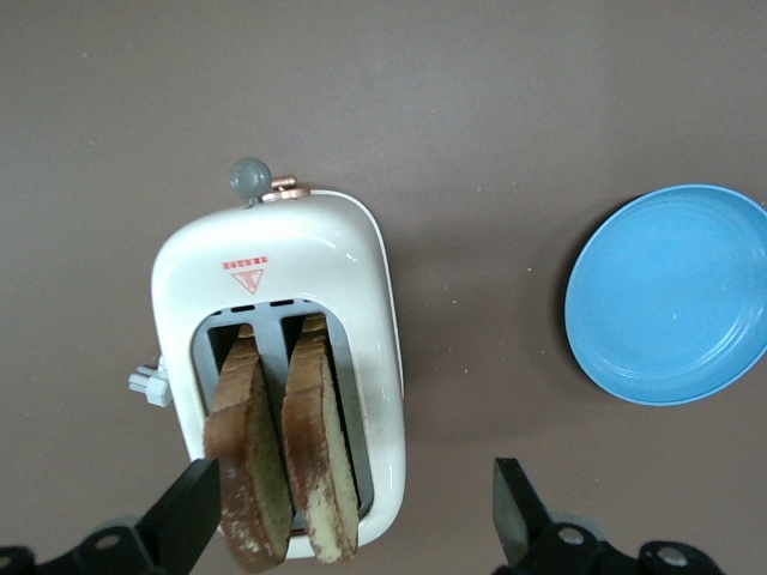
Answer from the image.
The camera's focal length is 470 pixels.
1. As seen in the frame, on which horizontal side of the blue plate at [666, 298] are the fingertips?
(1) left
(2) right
(1) left
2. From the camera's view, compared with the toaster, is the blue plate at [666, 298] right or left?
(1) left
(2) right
(2) right
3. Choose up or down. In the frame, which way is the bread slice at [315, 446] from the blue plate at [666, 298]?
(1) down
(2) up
(1) down
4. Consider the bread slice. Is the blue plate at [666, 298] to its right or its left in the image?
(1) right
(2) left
(1) right
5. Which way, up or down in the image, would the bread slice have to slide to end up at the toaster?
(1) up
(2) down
(1) up
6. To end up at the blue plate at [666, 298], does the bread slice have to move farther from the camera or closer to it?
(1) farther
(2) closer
(1) farther
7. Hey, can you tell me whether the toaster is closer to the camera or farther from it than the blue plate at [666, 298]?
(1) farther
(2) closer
(2) closer
